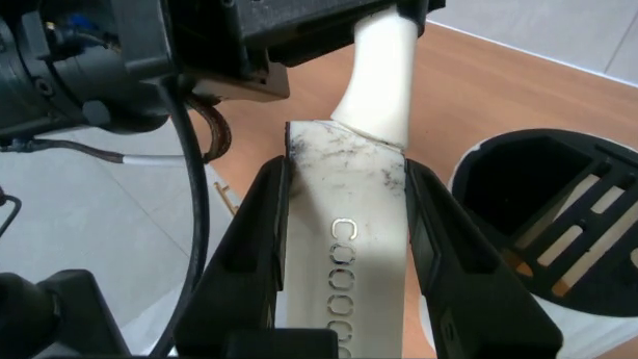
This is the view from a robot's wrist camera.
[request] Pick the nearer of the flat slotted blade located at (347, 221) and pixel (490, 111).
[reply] The flat slotted blade located at (347, 221)
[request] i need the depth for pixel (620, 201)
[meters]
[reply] 0.216 m
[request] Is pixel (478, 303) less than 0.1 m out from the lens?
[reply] Yep
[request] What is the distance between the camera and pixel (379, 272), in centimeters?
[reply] 11.2 cm
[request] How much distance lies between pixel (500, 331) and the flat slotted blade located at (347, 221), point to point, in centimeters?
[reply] 5.6 cm
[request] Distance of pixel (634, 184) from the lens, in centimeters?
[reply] 22.1 cm
